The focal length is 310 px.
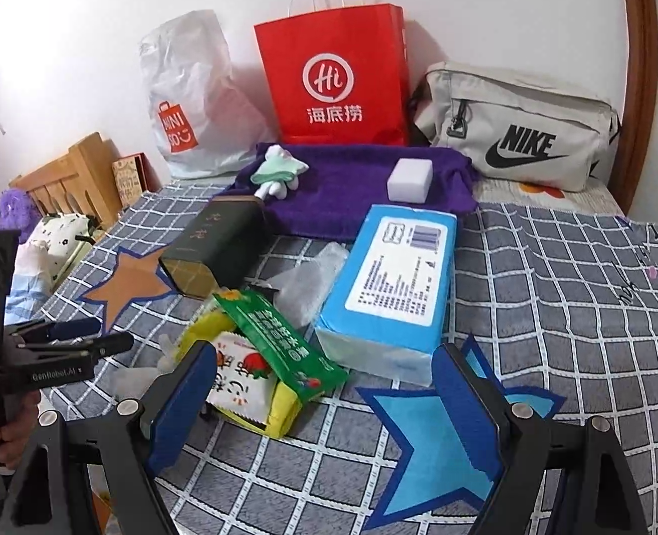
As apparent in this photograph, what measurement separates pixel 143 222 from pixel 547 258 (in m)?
0.629

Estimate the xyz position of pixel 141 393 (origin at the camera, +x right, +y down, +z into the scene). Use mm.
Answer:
(-181, 124, 241)

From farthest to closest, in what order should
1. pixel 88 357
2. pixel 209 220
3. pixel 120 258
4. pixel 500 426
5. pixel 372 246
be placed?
pixel 120 258 > pixel 209 220 > pixel 372 246 > pixel 88 357 > pixel 500 426

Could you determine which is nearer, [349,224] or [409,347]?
[409,347]

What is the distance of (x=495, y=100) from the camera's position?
36.3cm

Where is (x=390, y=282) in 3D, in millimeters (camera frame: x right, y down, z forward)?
(47, 12, 234)

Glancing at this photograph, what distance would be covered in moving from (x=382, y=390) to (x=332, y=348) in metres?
0.052

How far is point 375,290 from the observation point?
0.230m

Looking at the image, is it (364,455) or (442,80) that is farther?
(442,80)

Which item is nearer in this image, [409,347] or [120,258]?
[409,347]

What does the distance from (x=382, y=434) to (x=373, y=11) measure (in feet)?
1.683

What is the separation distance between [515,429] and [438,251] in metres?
0.200

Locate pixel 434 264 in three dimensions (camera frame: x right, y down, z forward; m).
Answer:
(0.085, -0.002, 0.239)

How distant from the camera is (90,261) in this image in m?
0.412

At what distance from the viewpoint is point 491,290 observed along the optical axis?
0.280 meters

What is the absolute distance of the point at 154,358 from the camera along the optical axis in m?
0.274

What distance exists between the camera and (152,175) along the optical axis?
0.849 metres

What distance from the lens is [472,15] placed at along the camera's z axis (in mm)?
364

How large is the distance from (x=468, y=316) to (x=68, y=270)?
1.294 meters

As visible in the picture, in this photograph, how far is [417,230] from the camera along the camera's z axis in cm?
27.1

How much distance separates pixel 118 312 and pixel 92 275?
130 millimetres

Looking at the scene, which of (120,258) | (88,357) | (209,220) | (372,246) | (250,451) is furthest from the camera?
(120,258)

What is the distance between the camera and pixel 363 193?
1.424 feet
